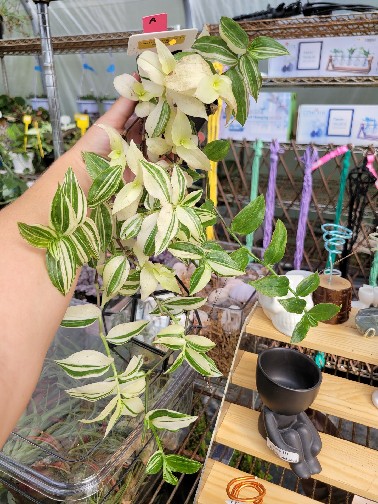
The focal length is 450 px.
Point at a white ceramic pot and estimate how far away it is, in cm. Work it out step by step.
Pixel: (279, 310)
Edge pixels: (275, 328), (297, 274)
Size in pixels = sqrt((297 - 275)**2 + (328 - 274)**2) = 58 px
Actual size ~ 8.0 cm
Distance from the camera = focal length * actual size / size in pixels = 450 * 8.0 / 58 = 62.1 cm
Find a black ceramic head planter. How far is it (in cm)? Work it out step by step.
Pixel: (289, 407)
Edge pixels: (279, 347), (301, 477)
Size in pixels = sqrt((301 - 279)**2 + (477 - 347)**2) = 132 px
Actual size ~ 15.7 cm
Distance from the camera = focal length * actual size / size in pixels = 450 * 15.7 / 132 = 53.5 cm
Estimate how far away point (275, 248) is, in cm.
42.0
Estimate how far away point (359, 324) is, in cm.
61.3
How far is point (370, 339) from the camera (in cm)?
60.6
